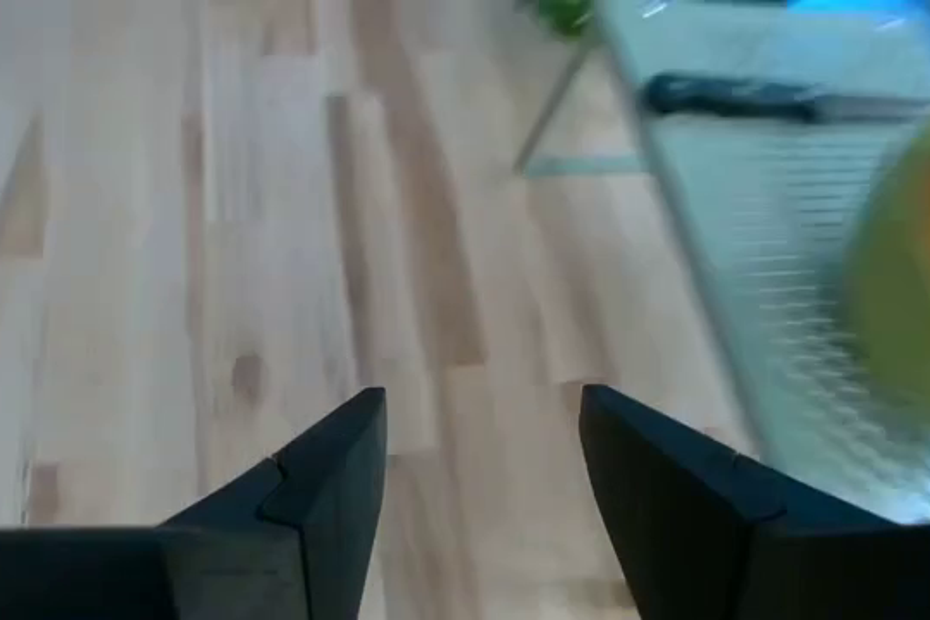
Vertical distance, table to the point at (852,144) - 6 inches
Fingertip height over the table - 9 inches
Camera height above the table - 13 inches
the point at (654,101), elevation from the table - 6 inches
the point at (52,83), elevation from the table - 0 inches
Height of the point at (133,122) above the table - 0 inches
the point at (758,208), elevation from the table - 6 inches
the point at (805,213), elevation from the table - 6 inches
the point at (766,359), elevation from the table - 6 inches
